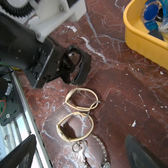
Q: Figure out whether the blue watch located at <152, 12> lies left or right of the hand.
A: Right
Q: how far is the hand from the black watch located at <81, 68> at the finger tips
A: Approximately 12cm
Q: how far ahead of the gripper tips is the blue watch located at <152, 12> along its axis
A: Approximately 20cm
